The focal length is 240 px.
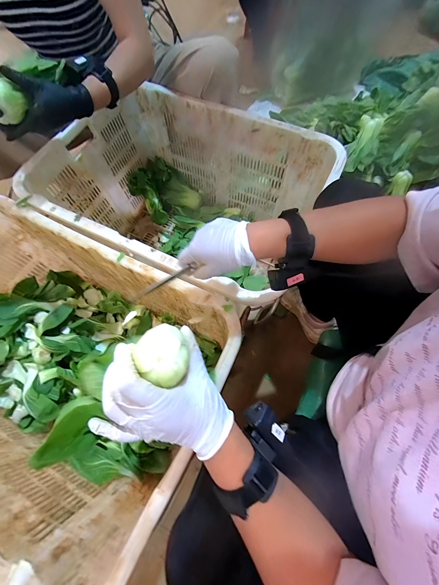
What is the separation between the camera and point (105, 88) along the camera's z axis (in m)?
0.497

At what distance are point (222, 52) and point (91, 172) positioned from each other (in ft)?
1.489

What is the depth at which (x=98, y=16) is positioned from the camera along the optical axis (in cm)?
52.5

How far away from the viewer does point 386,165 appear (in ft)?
2.475

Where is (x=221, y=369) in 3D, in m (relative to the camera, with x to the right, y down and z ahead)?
(0.003, 0.122, 0.390)

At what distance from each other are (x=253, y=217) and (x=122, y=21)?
1.879 feet

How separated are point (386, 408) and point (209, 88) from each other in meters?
0.739

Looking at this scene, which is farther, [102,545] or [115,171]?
[115,171]

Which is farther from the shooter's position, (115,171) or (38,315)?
(115,171)

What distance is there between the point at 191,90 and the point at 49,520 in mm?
936

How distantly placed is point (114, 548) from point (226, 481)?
328mm

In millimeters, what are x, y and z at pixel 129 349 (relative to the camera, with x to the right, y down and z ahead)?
(-89, 56, 242)

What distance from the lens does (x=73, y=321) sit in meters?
0.713

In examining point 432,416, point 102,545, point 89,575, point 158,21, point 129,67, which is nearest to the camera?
point 432,416

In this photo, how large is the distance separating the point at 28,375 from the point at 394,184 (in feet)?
3.848

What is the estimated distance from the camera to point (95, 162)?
70.6 centimetres

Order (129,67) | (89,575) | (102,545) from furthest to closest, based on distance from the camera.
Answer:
(129,67), (102,545), (89,575)

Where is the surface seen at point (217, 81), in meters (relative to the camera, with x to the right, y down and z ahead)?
(-0.006, -0.508, 0.591)

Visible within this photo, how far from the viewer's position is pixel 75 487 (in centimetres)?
50.1

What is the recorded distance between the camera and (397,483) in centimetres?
20.7

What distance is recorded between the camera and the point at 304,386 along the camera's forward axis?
71.1 centimetres

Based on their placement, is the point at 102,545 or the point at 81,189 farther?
the point at 81,189

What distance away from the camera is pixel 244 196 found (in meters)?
0.844
